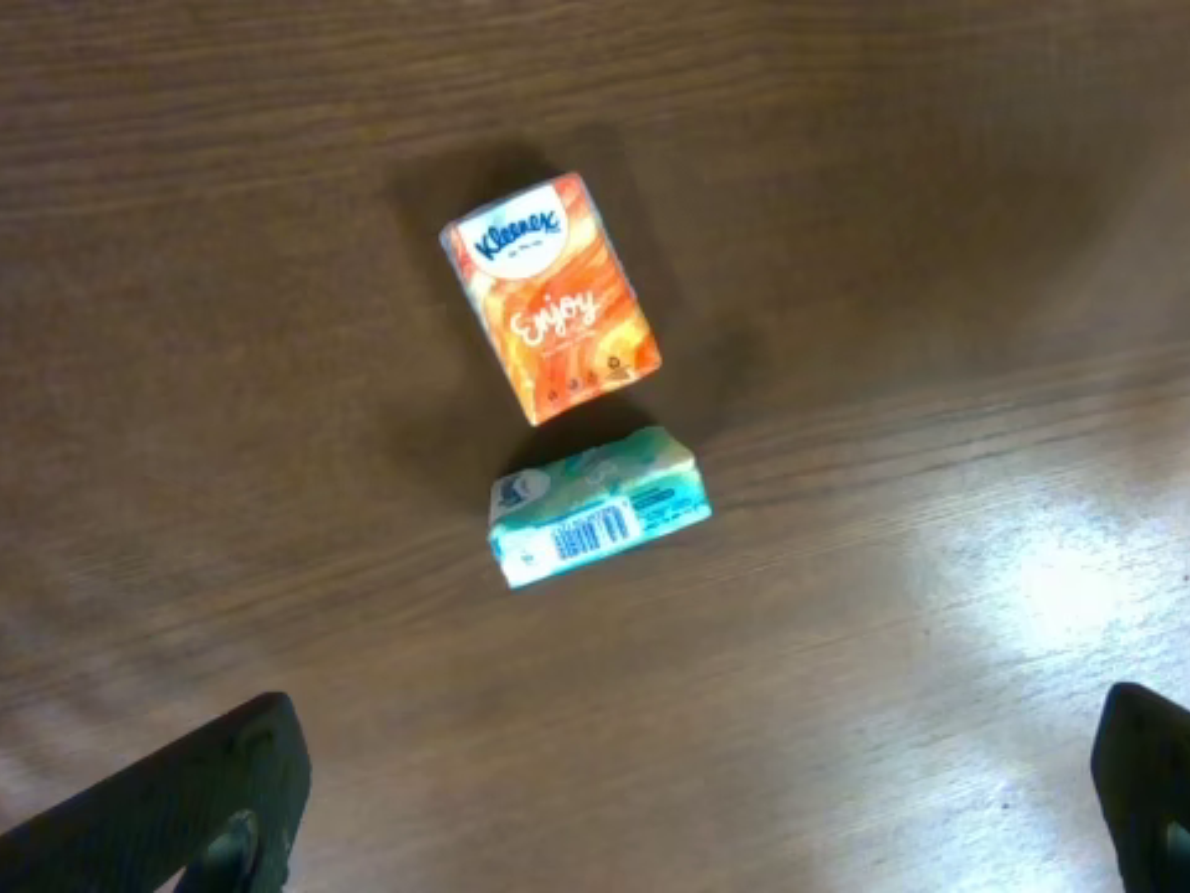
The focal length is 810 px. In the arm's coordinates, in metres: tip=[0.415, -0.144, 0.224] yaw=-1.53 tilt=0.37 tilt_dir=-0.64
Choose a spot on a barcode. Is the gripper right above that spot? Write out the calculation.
Barcode: at (596, 532)
Where the gripper would land: (564, 434)
Gap right in the image ≈ 0.007 m
Gap up in the image ≈ -0.025 m
Image right, in the arm's axes = (cos(yaw), sin(yaw)) = (cos(-1.53), sin(-1.53)) = (0.041, -0.999)
Image up, in the arm's axes = (-sin(yaw), cos(yaw)) = (0.999, 0.041)
Move = gap right × image right + gap up × image up = 0.007 × (0.041, -0.999) + (-0.025) × (0.999, 0.041) = (-0.025, -0.008) m
New position = tip + move = (0.415, -0.144) + (-0.025, -0.008) = (0.390, -0.152) m
Distance to move = √((-0.025)² + (-0.008)²) = 0.026 m
Lined up (within 0.02 m)? 0.026 ≥ 0.02, so no
